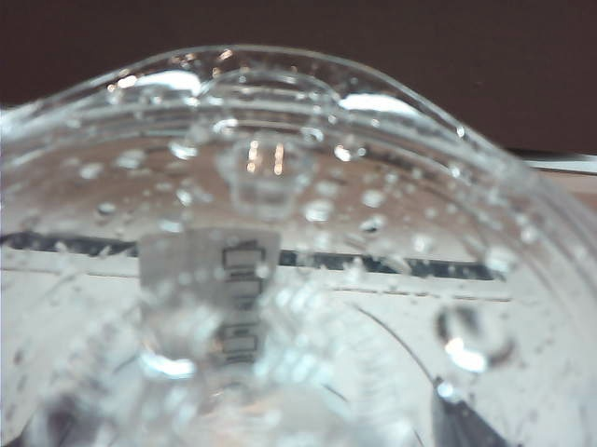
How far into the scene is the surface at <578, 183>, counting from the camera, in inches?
13.8 inches
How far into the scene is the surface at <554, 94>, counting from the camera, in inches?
12.6 inches
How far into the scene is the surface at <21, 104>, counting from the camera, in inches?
12.4 inches
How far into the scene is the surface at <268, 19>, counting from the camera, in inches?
11.0 inches
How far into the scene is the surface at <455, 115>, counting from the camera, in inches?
13.0 inches
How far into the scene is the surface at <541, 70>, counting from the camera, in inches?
12.1 inches
